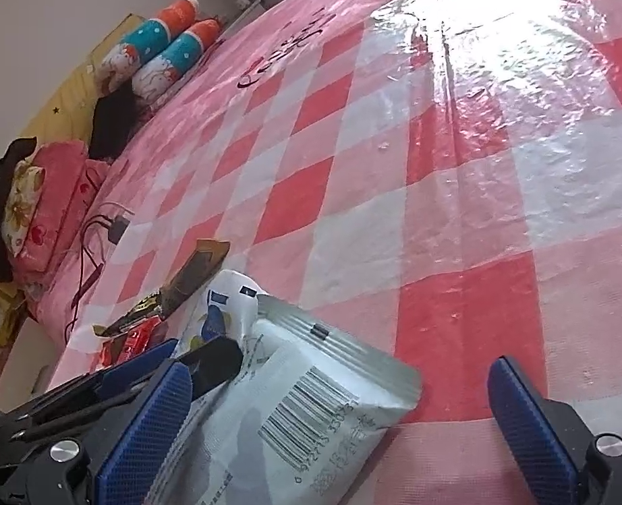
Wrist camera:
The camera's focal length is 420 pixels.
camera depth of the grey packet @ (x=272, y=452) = 12.8 centimetres
